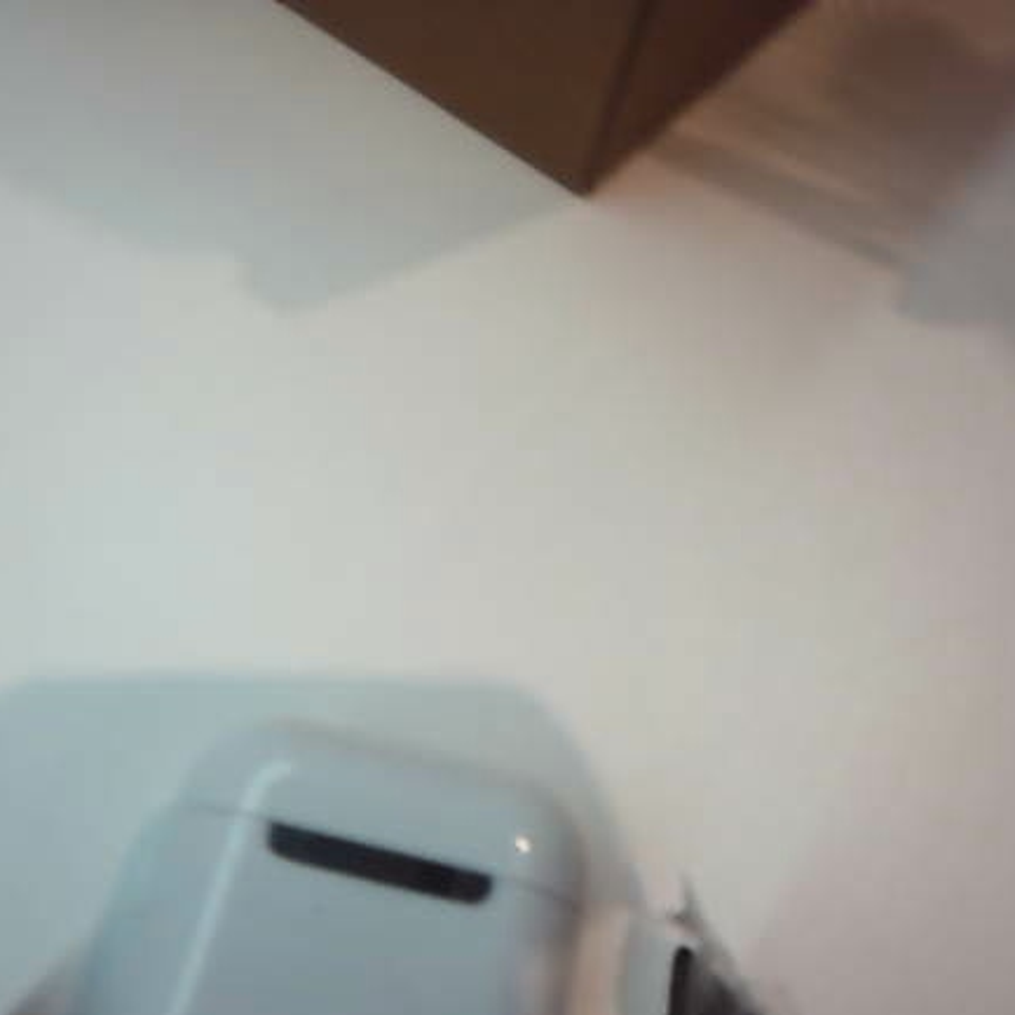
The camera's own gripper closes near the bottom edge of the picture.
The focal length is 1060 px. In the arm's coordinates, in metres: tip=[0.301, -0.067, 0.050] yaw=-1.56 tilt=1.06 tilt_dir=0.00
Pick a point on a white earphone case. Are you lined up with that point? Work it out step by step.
White earphone case: at (322, 962)
Going straight down, the gripper lands at: (321, 1006)
Error right in the image ~ 0.000 m
Error up in the image ~ 0.004 m
Image right, in the arm's axes = (cos(yaw), sin(yaw)) = (cos(-1.56), sin(-1.56)) = (0.011, -1.000)
Image up, in the arm's axes = (-sin(yaw), cos(yaw)) = (1.000, 0.011)
Move = error right * image right + error up * image up = 0.000 * (0.011, -1.000) + 0.004 * (1.000, 0.011) = (0.004, 0.000) m
New position = tip + move = (0.301, -0.067) + (0.004, 0.000) = (0.305, -0.067) m
Length of the move = sqrt(0.004**2 + 0.000**2) = 0.004 m
Lined up (within 0.02 m)? 0.004 < 0.02, so yes
